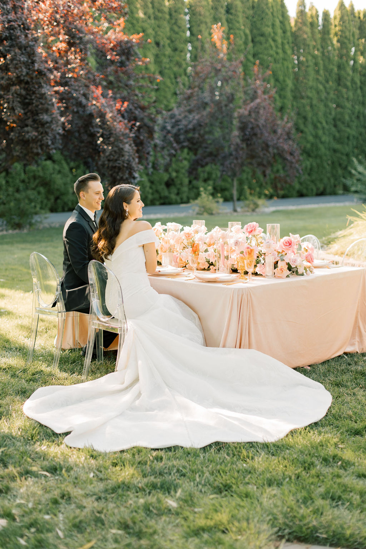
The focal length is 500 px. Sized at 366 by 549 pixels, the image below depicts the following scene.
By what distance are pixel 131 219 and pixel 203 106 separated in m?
14.1

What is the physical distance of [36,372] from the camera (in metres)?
4.18

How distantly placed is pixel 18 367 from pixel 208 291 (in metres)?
1.76

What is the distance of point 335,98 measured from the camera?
25.2m

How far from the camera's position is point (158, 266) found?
4.95m

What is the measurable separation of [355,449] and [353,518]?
2.23ft

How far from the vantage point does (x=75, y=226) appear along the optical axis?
430cm

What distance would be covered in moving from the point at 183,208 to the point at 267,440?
1647 centimetres

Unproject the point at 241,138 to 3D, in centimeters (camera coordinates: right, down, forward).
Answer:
(194, -452, 1677)

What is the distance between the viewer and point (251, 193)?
22.4 metres

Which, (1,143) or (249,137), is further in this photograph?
(249,137)

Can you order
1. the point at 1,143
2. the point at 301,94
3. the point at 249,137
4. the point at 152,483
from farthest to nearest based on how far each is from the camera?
the point at 301,94, the point at 249,137, the point at 1,143, the point at 152,483

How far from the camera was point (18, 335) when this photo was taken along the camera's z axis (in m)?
5.19

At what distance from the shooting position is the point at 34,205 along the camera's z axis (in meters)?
14.5

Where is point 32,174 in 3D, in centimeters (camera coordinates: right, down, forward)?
(-495, -328, 1661)

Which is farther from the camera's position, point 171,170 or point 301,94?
point 301,94

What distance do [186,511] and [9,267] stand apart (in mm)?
7391

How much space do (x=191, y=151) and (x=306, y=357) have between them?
16.2 meters

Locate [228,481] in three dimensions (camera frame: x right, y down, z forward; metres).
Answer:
(0.22, 1.01, 2.46)

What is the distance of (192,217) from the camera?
1578cm

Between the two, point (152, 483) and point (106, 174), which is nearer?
point (152, 483)

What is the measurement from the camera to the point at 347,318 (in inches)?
178

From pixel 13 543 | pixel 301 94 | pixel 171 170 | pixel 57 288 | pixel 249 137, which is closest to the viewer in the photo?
pixel 13 543
